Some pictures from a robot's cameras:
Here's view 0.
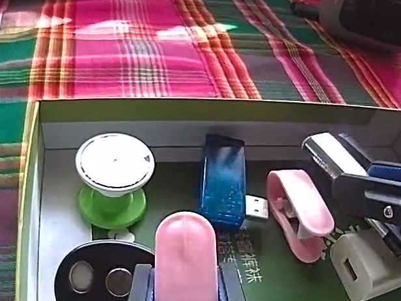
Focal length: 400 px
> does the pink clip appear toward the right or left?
Right.
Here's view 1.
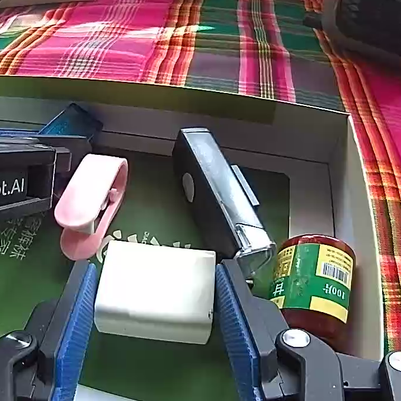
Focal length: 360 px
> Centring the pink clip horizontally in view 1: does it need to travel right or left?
Right.
